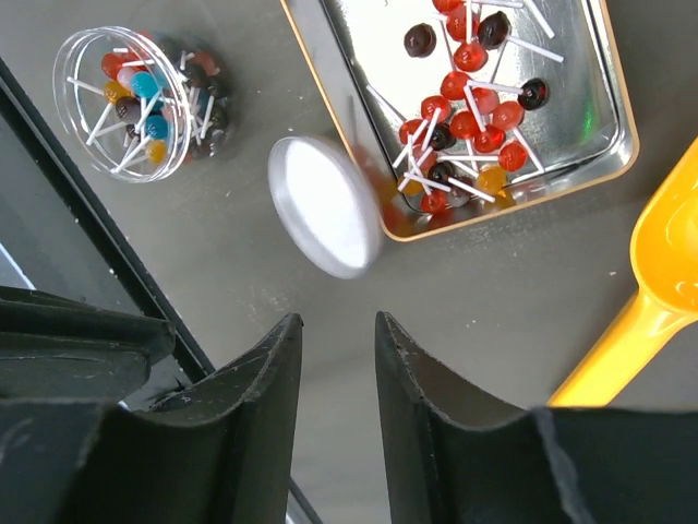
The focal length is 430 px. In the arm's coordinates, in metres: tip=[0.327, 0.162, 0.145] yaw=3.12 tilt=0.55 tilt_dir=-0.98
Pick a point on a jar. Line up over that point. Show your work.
Jar: pixel (142, 97)
Going straight down, the gripper lands at: (395, 240)
Error right in the picture ~ -0.152 m
Error up in the picture ~ 0.066 m
Picture right, in the arm's axes = (cos(yaw), sin(yaw)) = (cos(3.12), sin(3.12)) = (-1.000, 0.022)
Picture up, in the arm's axes = (-sin(yaw), cos(yaw)) = (-0.022, -1.000)
Move = error right * picture right + error up * picture up = -0.152 * (-1.000, 0.022) + 0.066 * (-0.022, -1.000) = (0.151, -0.069) m
New position = tip + move = (0.327, 0.162) + (0.151, -0.069) = (0.478, 0.093) m
Distance to move = sqrt(0.151**2 + (-0.069)**2) = 0.166 m
Lined up already (within 0.02 m)? 0.166 >= 0.02, so no
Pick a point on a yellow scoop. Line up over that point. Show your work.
Yellow scoop: pixel (662, 306)
Going straight down, the gripper lands at: (395, 240)
Error right in the picture ~ 0.125 m
Error up in the picture ~ -0.014 m
Picture right, in the arm's axes = (cos(yaw), sin(yaw)) = (cos(3.12), sin(3.12)) = (-1.000, 0.022)
Picture up, in the arm's axes = (-sin(yaw), cos(yaw)) = (-0.022, -1.000)
Move = error right * picture right + error up * picture up = 0.125 * (-1.000, 0.022) + (-0.014) * (-0.022, -1.000) = (-0.125, 0.017) m
New position = tip + move = (0.327, 0.162) + (-0.125, 0.017) = (0.202, 0.179) m
Distance to move = sqrt((-0.125)**2 + 0.017**2) = 0.126 m
Lined up already (within 0.02 m)? 0.126 >= 0.02, so no
